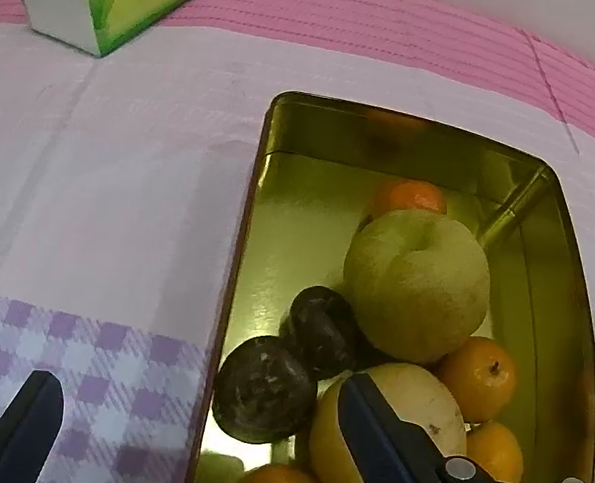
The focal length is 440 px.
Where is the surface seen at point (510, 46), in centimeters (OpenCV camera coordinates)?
(23.5, -20.1, 39.4)

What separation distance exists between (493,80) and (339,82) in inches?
6.28

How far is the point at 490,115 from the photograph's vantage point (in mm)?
324

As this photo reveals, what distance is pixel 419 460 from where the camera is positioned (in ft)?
0.26

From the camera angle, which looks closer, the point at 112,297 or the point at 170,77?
the point at 112,297

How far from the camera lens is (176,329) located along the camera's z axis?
19.5cm

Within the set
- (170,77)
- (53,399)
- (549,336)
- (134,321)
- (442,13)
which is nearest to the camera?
(53,399)

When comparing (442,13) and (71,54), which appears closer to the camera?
(71,54)

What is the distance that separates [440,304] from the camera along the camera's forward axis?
16.0cm

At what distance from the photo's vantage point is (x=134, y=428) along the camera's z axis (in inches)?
6.61

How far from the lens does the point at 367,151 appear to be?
251 millimetres

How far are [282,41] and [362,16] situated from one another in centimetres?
9.7

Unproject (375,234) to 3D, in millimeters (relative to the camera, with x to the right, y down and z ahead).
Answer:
(32, -3, 180)

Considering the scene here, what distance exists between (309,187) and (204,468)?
157mm

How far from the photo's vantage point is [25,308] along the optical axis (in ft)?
0.60

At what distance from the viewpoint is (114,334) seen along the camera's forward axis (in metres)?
0.19

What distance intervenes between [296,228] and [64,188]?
0.13 m

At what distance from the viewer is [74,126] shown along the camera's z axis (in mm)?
247

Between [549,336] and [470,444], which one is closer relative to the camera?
[470,444]

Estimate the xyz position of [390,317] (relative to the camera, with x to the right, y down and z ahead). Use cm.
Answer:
(3.7, 2.8, 16.6)

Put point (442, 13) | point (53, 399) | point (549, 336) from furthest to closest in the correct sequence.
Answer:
point (442, 13)
point (549, 336)
point (53, 399)

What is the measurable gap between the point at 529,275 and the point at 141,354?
0.23 metres

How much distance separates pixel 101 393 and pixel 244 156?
154 millimetres
